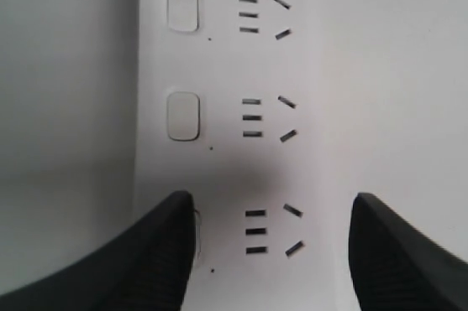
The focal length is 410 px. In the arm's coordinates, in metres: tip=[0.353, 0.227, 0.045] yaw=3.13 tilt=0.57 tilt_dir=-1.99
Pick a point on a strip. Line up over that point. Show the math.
Strip: pixel (299, 245)
Going straight down, the gripper lands at: (249, 233)
Error right in the image ~ 0.020 m
Error up in the image ~ -0.005 m
Image right, in the arm's axes = (cos(yaw), sin(yaw)) = (cos(3.13), sin(3.13)) = (-1.000, 0.012)
Image up, in the arm's axes = (-sin(yaw), cos(yaw)) = (-0.012, -1.000)
Move = error right * image right + error up * image up = 0.020 * (-1.000, 0.012) + (-0.005) * (-0.012, -1.000) = (-0.020, 0.005) m
Goal = tip + move = (0.353, 0.227) + (-0.020, 0.005) = (0.333, 0.232) m
Distance to move = sqrt((-0.020)**2 + 0.005**2) = 0.021 m
Lined up before the move (within 0.02 m)? 0.021 >= 0.02, so no
